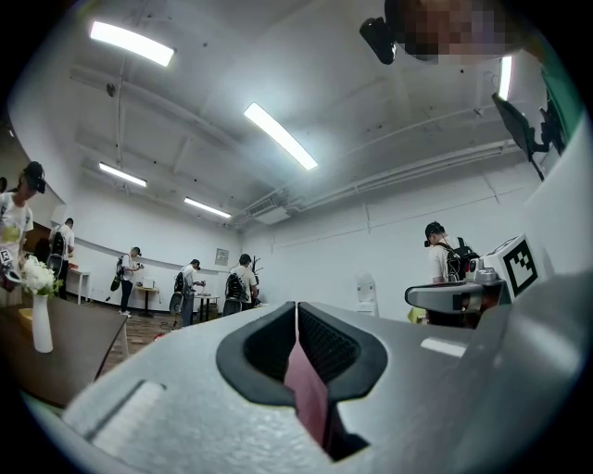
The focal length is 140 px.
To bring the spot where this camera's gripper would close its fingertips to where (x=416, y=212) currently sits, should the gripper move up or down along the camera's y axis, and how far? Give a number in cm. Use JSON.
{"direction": "up", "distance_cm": 46.5}

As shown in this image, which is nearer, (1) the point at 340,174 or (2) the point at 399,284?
(2) the point at 399,284

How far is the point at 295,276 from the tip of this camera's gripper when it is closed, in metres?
3.375

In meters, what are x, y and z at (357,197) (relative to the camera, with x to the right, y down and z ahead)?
(1.334, -0.832, 2.903)

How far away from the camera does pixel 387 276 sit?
2.131 meters

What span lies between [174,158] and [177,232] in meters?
2.298

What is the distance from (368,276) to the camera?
2.152m

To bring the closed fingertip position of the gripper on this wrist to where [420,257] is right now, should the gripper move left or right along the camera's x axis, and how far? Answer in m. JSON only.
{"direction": "right", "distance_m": 2.046}

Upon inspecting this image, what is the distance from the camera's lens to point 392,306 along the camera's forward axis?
1.930m

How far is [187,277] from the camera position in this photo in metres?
2.606

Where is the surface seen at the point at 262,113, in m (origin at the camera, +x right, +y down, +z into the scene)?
(-0.382, -1.362, 1.245)

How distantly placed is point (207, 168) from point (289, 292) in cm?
360.3

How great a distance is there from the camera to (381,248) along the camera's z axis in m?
2.328

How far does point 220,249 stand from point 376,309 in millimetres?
4999

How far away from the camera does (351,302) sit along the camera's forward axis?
2.369 meters

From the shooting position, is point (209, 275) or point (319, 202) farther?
point (209, 275)

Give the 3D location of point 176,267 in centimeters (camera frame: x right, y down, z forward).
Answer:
(-364.8, 97.4, 341.5)

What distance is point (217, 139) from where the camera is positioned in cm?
210.8

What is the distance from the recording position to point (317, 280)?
2.944 metres

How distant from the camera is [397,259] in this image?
6.891ft

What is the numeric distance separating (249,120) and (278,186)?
1593mm

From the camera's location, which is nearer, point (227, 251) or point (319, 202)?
point (319, 202)

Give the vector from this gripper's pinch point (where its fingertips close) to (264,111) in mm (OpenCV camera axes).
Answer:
(-365, -1420, 1114)

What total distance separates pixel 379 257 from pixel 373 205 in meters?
1.082

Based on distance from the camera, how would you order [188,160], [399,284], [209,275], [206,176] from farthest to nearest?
[209,275], [206,176], [188,160], [399,284]

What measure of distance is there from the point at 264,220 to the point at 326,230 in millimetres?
1893

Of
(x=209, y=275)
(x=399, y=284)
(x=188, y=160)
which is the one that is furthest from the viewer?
(x=209, y=275)
